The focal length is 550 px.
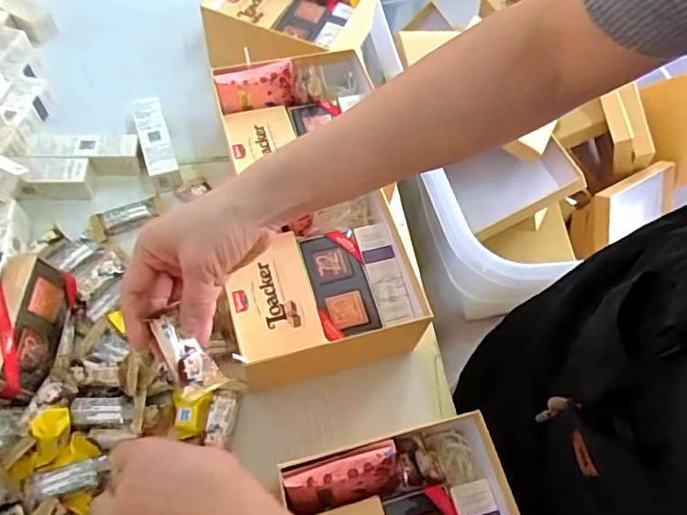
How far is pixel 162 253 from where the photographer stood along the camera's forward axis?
1.198 ft

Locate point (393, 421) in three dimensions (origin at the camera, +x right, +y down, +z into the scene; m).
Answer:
(0.047, 0.156, 0.520)

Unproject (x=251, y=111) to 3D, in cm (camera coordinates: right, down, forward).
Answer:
(-10.1, -16.0, 60.2)

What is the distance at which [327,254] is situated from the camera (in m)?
0.528

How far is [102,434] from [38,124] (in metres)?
0.383

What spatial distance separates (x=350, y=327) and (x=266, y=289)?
0.083m

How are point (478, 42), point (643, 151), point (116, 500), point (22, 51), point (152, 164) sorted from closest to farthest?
1. point (478, 42)
2. point (116, 500)
3. point (152, 164)
4. point (22, 51)
5. point (643, 151)

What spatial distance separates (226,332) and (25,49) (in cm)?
44.2

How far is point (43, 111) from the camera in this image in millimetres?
646

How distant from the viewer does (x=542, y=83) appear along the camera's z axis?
0.329m

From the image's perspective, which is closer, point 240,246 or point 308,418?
point 240,246

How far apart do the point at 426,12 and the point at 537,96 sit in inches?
32.00

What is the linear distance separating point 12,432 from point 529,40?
476 millimetres

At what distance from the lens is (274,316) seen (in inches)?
18.89

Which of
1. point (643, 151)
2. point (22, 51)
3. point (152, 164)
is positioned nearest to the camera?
point (152, 164)

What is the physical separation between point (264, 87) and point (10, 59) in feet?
1.072

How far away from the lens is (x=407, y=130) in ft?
1.143

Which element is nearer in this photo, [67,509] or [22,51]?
[67,509]

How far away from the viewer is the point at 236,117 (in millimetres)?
600

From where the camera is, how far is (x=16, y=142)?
2.017 feet

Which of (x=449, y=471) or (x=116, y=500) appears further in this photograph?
(x=449, y=471)

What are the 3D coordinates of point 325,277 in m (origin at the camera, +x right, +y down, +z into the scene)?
(-0.017, 0.019, 0.518)

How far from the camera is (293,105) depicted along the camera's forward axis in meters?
0.624
